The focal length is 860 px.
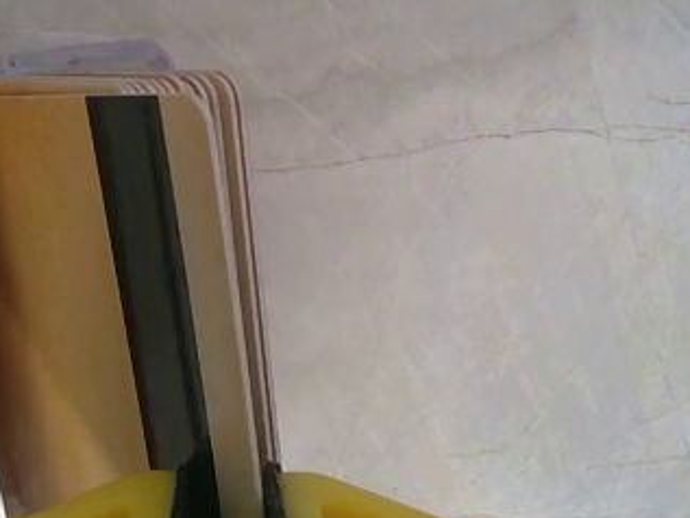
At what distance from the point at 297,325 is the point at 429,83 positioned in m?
0.056

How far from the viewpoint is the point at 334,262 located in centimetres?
17.7

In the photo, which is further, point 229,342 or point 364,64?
point 364,64

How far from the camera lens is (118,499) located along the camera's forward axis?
0.268 ft

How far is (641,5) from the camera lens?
181mm

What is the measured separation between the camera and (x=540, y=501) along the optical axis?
0.211m

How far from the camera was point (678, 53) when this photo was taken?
186 millimetres

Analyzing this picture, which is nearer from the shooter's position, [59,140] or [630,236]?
[59,140]

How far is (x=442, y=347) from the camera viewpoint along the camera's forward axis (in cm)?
19.1

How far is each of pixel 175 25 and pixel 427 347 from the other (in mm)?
86

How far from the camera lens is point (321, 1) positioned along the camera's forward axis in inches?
6.32

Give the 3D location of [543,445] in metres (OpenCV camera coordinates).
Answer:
(0.044, 0.042, 0.206)

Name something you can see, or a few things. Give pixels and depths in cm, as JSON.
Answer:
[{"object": "striped cream credit card", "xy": [177, 290], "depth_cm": 8.9}]

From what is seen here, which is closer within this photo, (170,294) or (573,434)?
(170,294)

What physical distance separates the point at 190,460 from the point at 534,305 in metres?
0.118

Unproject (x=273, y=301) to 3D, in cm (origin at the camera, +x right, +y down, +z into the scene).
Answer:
(-1.5, 0.9, 17.6)

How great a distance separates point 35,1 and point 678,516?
0.620ft

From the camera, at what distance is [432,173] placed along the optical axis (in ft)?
0.583
